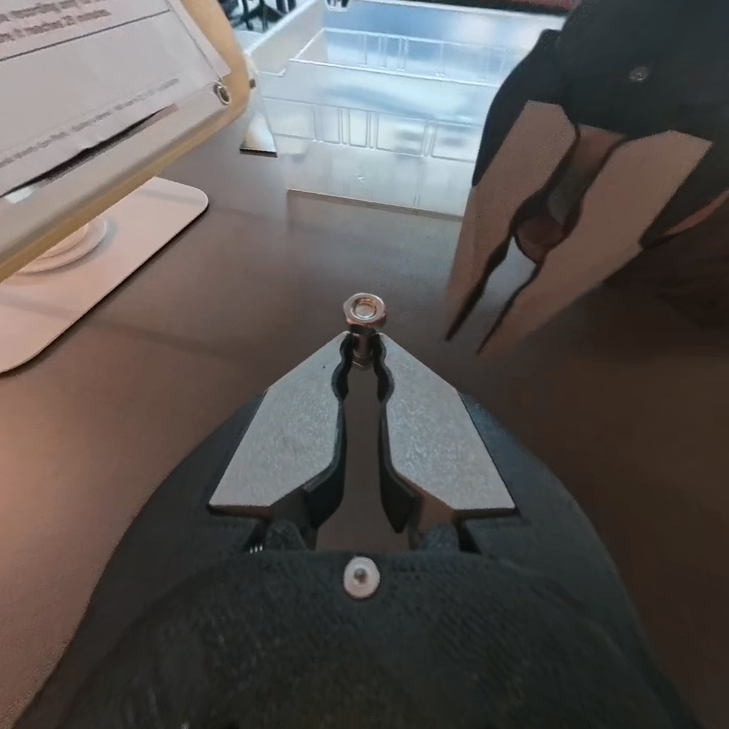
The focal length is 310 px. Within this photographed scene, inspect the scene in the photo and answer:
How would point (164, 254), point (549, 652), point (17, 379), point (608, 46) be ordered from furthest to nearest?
point (164, 254)
point (17, 379)
point (608, 46)
point (549, 652)

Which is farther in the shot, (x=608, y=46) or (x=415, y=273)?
(x=415, y=273)

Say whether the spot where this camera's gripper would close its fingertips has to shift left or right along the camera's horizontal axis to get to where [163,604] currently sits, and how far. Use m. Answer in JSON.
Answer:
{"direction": "left", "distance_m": 0.031}

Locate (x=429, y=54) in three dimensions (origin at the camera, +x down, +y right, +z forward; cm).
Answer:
(-35.0, 7.4, 34.5)

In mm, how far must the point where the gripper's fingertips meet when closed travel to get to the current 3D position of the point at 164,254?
211

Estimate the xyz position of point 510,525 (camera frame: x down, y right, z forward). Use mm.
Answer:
(32, 29, 61)

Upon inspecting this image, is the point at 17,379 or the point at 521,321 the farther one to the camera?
the point at 17,379

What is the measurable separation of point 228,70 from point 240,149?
0.429 ft

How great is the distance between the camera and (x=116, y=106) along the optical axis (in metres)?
0.170

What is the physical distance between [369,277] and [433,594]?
231 mm

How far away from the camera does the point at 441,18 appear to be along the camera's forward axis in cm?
32.3

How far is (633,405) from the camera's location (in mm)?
200

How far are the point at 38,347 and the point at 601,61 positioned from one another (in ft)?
1.080

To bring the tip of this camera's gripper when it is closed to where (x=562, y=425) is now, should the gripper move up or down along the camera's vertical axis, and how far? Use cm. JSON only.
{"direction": "down", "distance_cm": 5.3}

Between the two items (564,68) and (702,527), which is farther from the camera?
(702,527)

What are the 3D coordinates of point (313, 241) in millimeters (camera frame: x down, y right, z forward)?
(-110, -46, 273)

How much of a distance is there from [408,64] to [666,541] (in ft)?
1.618

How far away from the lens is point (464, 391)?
201 mm

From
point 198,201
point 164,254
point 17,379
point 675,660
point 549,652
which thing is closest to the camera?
point 549,652

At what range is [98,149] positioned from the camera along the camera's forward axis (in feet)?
0.546

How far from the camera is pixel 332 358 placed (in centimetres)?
11.2

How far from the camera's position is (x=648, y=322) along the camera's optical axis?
9.44 inches

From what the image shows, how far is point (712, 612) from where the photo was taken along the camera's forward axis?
0.144 meters

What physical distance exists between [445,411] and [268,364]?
146 mm

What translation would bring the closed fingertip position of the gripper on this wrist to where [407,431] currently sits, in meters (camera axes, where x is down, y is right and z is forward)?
(0.033, 0.012, -0.070)

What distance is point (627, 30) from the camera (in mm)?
112

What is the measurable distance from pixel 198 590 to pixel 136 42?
11.14 inches
